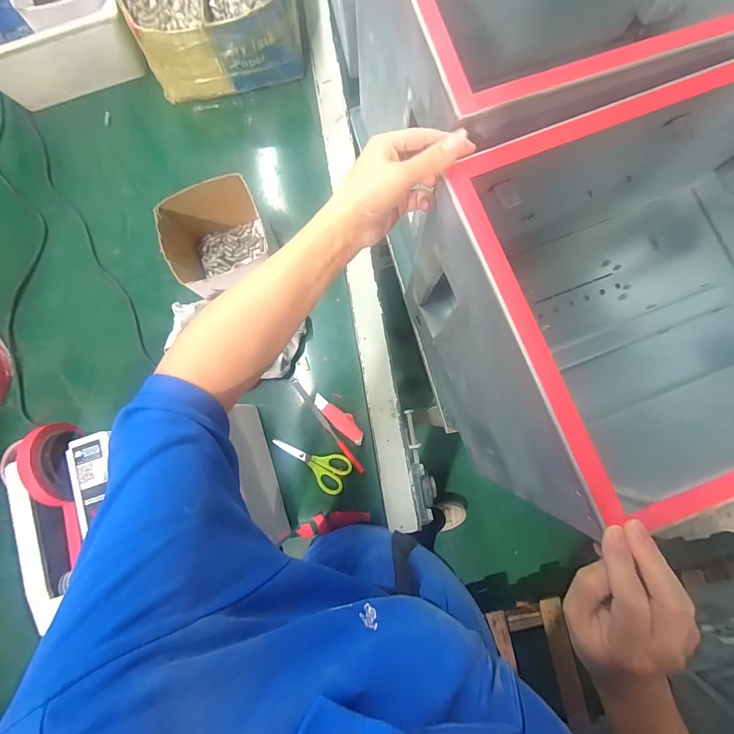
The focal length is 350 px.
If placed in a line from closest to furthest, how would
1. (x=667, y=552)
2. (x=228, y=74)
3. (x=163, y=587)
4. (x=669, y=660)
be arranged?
(x=163, y=587), (x=669, y=660), (x=228, y=74), (x=667, y=552)

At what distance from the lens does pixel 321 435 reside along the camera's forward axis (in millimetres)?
553

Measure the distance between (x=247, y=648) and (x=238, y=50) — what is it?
77.4 centimetres

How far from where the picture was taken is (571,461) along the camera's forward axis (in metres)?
0.247

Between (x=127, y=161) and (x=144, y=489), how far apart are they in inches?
26.74

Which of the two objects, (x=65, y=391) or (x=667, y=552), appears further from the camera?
(x=667, y=552)

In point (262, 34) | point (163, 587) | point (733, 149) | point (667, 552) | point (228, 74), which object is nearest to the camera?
point (163, 587)

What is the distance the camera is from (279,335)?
27.9 cm

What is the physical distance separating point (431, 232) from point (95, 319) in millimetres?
578

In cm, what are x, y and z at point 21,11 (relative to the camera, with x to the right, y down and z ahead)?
(-51.1, -52.7, 52.0)

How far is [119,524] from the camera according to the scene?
200 mm

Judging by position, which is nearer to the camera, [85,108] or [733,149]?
[733,149]

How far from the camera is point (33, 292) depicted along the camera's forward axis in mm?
609

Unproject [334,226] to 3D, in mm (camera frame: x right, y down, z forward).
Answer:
(-25, -105, 264)

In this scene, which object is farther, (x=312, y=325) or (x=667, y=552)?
(x=667, y=552)

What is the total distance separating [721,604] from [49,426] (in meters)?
1.616

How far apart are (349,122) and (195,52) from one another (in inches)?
10.32

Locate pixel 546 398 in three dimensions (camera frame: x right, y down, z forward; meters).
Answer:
(0.129, 0.023, 0.252)

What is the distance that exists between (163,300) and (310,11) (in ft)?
1.968

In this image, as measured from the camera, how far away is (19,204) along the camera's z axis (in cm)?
63.9

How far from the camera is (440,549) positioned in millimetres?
1197

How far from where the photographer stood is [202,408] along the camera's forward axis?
258 millimetres

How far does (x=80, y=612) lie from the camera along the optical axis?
0.540ft
